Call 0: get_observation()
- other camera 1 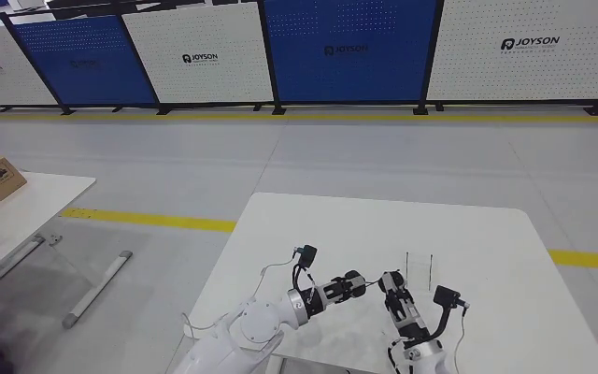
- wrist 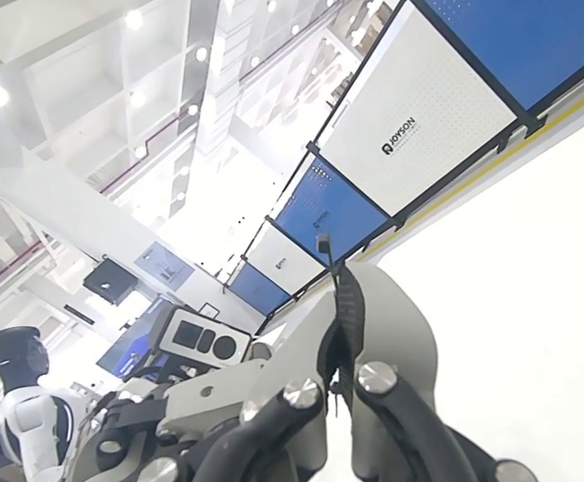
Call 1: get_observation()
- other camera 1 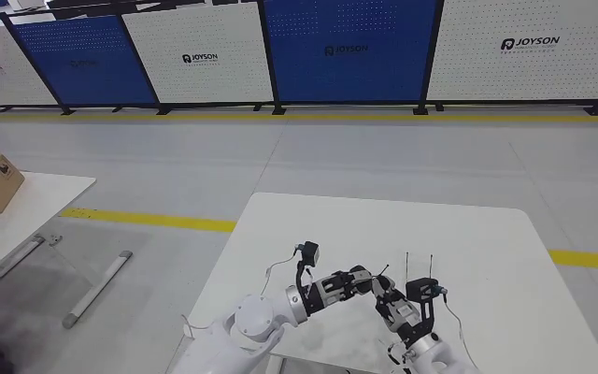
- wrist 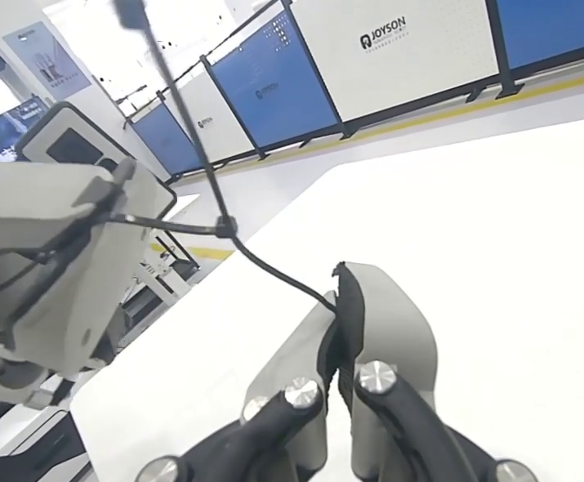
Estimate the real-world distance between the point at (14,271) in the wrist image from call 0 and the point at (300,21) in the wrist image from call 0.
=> around 4.85m
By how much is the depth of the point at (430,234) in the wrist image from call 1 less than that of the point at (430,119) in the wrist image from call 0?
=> 2.12m
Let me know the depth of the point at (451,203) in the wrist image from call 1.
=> around 0.39m
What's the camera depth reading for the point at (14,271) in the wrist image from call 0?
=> around 4.83m
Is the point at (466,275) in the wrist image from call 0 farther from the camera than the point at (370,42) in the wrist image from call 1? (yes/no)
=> no
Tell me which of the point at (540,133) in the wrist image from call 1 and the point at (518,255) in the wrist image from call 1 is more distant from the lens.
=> the point at (540,133) in the wrist image from call 1
